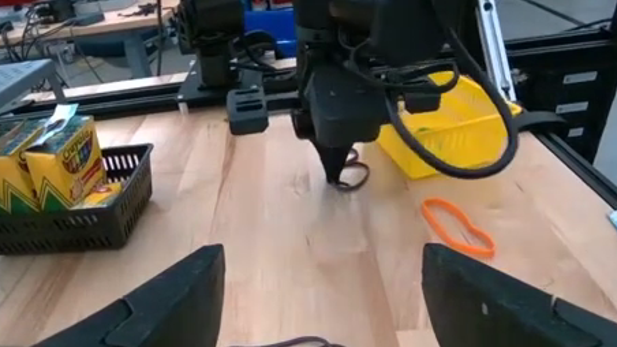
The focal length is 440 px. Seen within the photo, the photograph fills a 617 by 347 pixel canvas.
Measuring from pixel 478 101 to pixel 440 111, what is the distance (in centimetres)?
4.8

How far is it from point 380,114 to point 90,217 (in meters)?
0.246

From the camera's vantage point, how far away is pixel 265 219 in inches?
15.68

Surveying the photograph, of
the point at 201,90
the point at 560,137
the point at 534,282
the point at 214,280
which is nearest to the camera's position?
the point at 214,280

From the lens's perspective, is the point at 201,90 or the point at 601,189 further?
the point at 201,90

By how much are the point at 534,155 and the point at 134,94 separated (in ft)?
1.848

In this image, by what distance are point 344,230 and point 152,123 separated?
37.3cm

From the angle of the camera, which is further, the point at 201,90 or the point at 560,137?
the point at 201,90

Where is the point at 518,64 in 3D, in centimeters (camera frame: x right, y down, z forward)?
(29.4, -15.2, 64.0)

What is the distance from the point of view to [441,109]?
1.656 ft

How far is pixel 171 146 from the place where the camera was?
0.552 m

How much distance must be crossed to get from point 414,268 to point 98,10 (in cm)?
200.2

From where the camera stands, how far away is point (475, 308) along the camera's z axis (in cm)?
8.2

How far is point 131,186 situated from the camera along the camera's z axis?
0.389m

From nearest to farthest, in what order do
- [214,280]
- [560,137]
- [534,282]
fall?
[214,280]
[534,282]
[560,137]

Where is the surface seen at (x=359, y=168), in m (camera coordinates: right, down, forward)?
(0.052, -0.005, 0.458)

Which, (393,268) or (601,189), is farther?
(601,189)

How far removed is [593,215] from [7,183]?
0.476 m

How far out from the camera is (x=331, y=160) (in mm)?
414

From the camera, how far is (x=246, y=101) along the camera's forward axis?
38.0cm

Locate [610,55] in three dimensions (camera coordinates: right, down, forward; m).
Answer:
(0.424, -0.166, 0.644)

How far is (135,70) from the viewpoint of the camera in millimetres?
2111

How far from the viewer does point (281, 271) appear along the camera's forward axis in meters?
0.338
